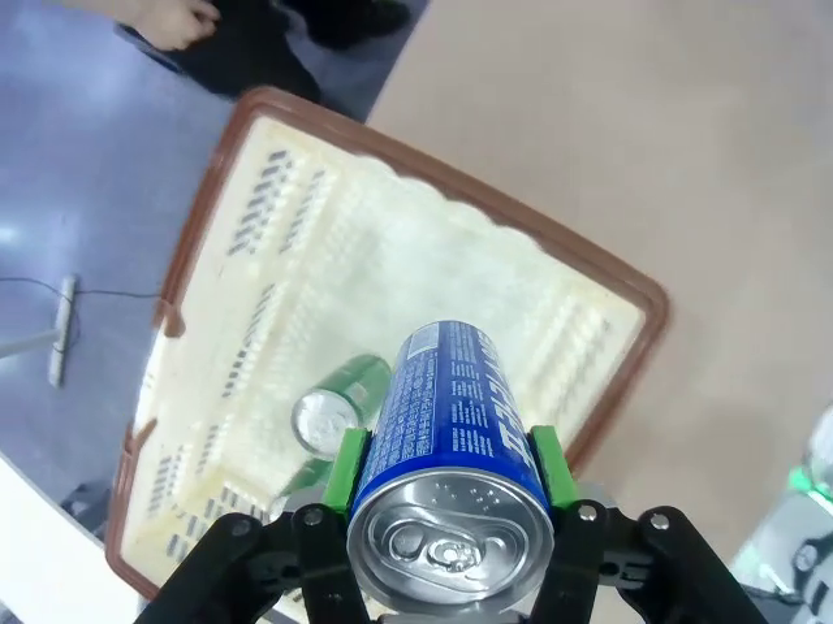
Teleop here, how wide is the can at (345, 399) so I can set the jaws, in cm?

4.5 cm, roughly.

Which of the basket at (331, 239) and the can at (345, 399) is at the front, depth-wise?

The can is closest.

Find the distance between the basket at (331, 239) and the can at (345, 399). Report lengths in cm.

That's roughly 17.6 cm.

